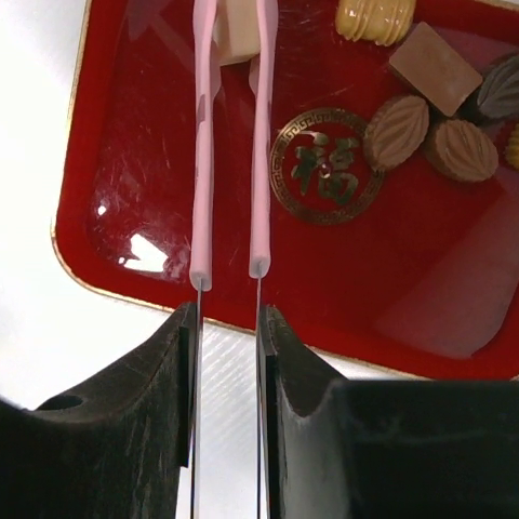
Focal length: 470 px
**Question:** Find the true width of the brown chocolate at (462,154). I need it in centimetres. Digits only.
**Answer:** 2.3

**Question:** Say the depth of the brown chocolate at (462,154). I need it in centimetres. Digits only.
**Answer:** 20.6

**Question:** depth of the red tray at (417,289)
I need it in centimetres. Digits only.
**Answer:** 23.6

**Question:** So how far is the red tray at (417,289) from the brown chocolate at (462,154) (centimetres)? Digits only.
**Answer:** 6.9

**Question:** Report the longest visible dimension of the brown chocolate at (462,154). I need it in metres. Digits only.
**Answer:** 0.034

